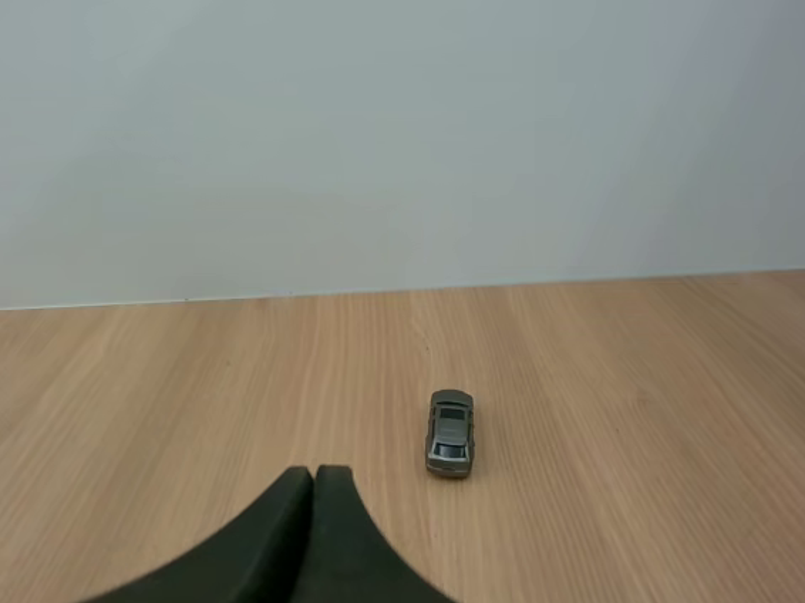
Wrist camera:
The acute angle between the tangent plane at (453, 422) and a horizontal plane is 3°.
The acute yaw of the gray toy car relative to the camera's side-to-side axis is 84°.
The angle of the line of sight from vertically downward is 61°.
